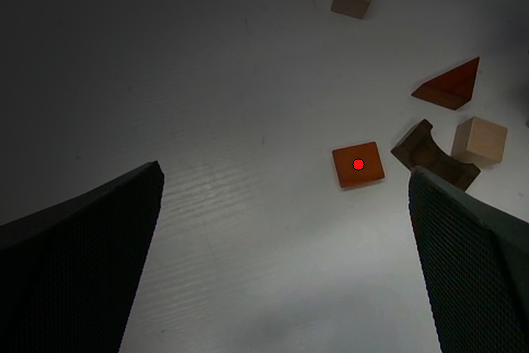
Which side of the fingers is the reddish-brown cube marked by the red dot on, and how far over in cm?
5.0 right
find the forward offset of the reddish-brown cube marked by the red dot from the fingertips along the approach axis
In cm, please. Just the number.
10.6
